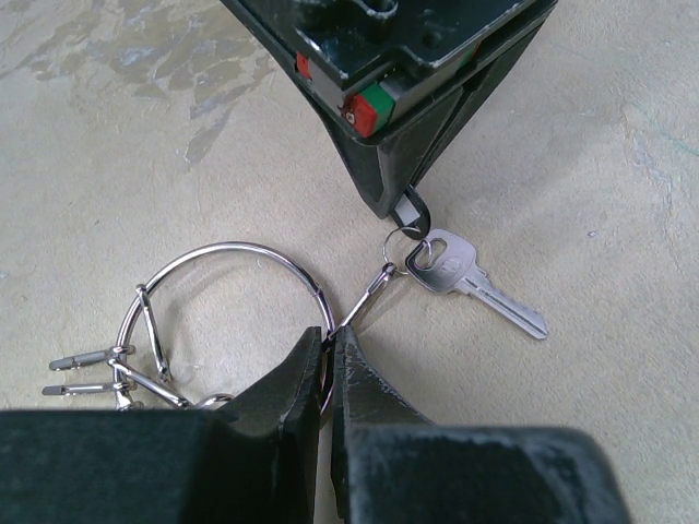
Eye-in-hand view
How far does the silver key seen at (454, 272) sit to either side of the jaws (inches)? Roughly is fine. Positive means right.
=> 2
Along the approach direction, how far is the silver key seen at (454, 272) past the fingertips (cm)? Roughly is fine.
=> 2
